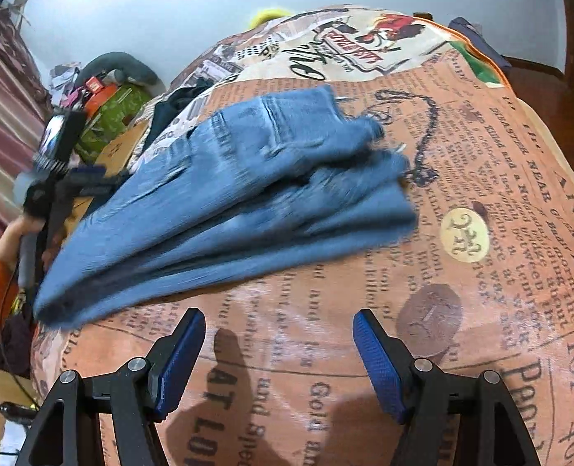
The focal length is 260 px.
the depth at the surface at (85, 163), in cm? around 147.9 cm
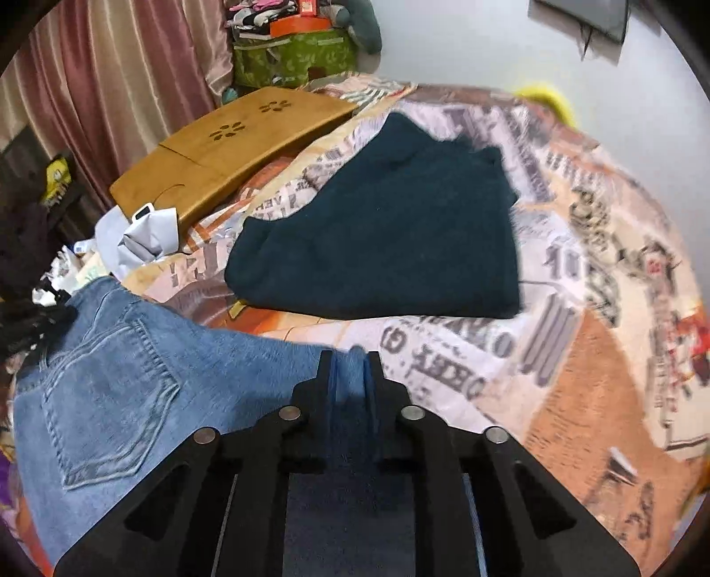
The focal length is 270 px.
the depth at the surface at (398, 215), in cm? around 21.4 cm
